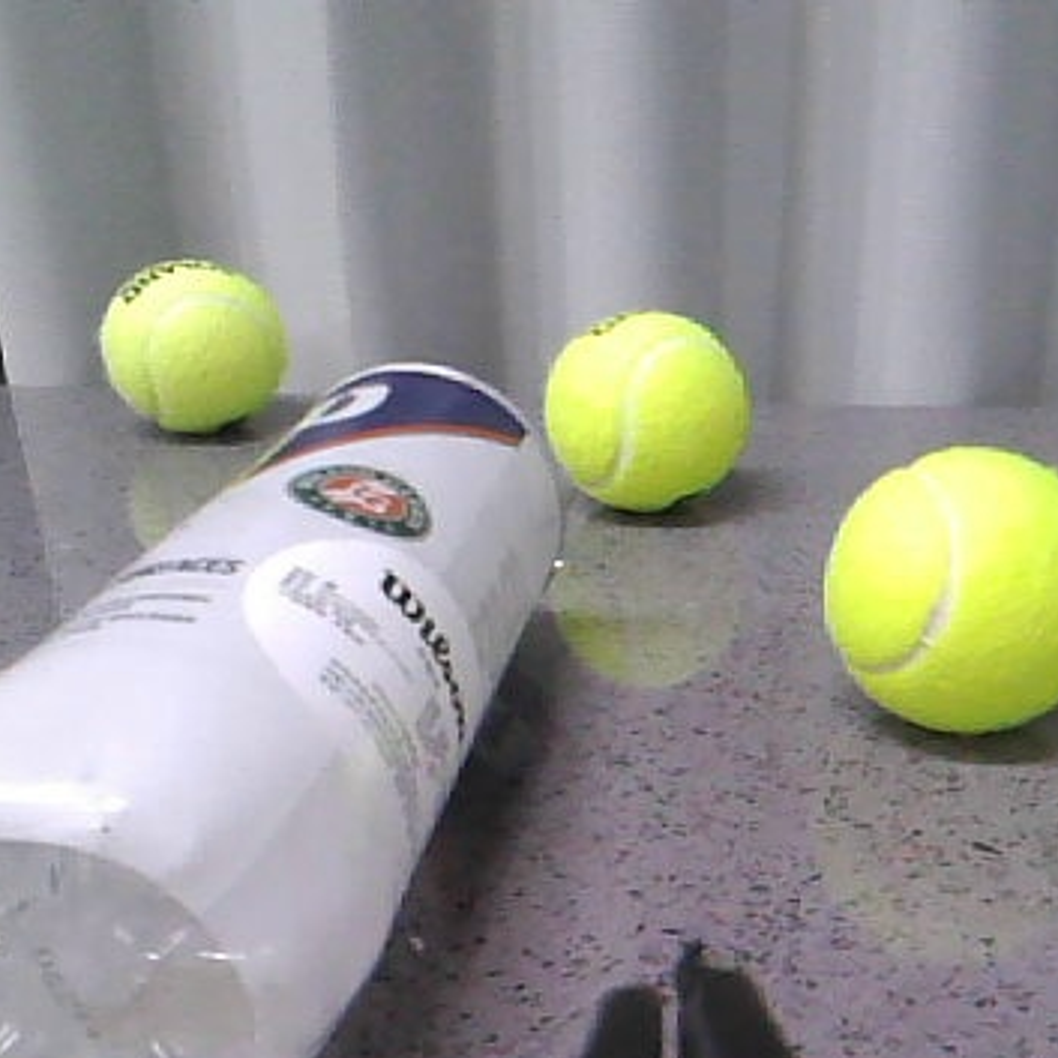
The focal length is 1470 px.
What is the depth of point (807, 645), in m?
0.402
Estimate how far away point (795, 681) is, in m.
0.380
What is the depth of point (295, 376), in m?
0.672
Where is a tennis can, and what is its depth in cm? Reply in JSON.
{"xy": [211, 780], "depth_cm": 20.5}
